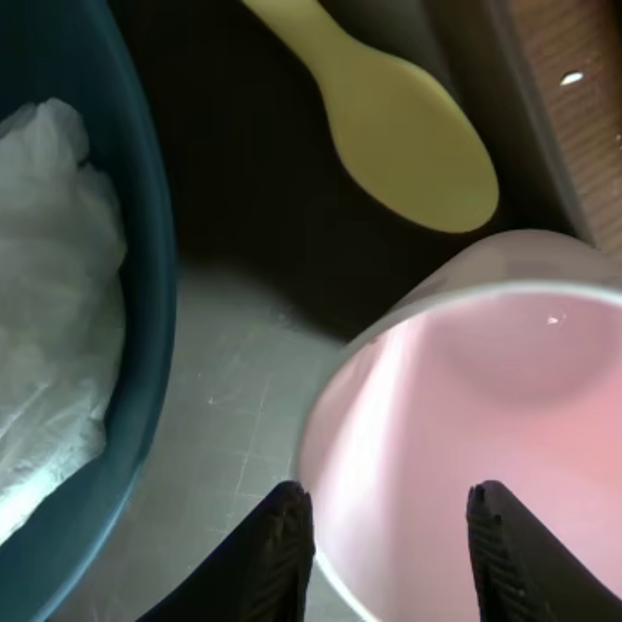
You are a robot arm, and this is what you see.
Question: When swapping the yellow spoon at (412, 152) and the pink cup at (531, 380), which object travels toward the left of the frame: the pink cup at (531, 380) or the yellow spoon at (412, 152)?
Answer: the pink cup

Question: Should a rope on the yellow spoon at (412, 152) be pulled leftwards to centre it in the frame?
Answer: yes

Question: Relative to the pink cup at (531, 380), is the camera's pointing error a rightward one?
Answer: no

